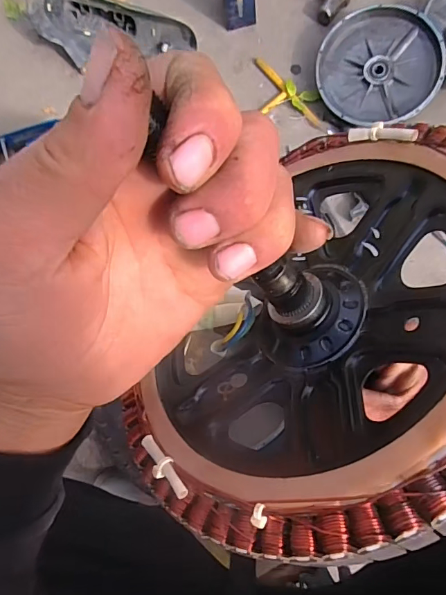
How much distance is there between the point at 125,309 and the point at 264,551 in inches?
3.91

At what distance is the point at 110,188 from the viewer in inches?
4.64

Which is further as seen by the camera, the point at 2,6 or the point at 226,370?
the point at 2,6

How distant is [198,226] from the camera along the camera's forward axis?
13.5 centimetres

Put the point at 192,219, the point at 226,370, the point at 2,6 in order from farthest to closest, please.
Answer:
1. the point at 2,6
2. the point at 226,370
3. the point at 192,219

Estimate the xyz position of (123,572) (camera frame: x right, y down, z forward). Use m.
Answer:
(-0.084, 0.233, 0.348)

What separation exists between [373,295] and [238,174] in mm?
92

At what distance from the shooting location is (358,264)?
0.202 m

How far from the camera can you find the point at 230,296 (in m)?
0.222

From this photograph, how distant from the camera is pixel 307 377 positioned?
18.6 centimetres

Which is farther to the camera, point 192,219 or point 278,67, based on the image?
point 278,67

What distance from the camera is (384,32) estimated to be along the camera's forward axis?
2.683 feet

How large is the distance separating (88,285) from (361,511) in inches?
4.40

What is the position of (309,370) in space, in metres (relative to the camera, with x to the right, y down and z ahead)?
(0.039, 0.033, 0.187)

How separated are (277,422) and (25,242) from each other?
0.377ft

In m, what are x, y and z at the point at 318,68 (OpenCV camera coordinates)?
(0.176, -0.409, 0.822)

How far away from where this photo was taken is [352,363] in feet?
0.575

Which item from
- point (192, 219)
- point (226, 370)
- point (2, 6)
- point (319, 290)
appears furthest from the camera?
point (2, 6)

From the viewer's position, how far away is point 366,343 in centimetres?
17.7

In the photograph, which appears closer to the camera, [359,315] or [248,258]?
[248,258]

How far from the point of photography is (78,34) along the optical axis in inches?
35.23

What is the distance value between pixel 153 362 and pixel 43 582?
9.72 inches

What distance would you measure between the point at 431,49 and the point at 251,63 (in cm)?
32.4
